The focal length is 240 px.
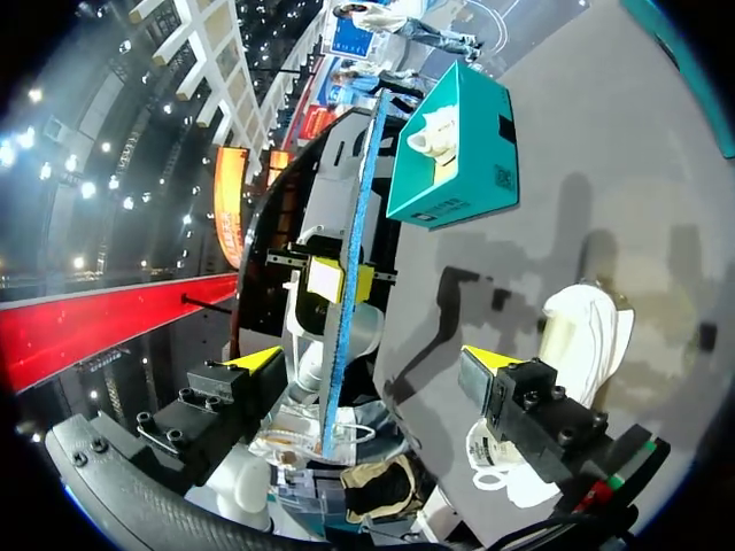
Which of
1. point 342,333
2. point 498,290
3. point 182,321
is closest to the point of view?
point 342,333

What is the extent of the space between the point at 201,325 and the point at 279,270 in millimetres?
4910

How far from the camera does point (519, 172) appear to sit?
36.7 cm

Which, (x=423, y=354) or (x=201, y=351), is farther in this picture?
(x=201, y=351)

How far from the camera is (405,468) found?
49.77 inches

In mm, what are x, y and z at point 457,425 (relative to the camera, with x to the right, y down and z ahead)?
(173, 329, 395)

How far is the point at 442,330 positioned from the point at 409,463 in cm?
144.0

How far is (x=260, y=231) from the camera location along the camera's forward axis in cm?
241.3

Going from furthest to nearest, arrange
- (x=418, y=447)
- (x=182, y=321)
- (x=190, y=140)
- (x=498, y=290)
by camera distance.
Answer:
(x=182, y=321)
(x=190, y=140)
(x=418, y=447)
(x=498, y=290)

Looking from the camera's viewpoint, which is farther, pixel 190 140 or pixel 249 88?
pixel 249 88

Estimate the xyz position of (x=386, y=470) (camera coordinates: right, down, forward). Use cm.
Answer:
(10.9, 162.5, 140.8)

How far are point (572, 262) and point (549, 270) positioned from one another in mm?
44

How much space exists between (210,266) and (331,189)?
514.2 cm

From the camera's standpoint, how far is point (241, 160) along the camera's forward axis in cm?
541.7

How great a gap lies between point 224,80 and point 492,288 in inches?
301.46

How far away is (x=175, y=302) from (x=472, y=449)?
706.4 cm

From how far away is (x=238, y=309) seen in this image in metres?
2.436

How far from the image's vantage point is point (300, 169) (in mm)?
2478

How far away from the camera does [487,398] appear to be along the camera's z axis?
7.8cm

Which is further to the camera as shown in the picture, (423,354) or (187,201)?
(187,201)

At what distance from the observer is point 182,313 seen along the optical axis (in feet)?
16.642

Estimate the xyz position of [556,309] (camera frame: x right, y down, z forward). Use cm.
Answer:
(16.1, 4.0, 16.7)

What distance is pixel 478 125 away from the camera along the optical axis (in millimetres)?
349
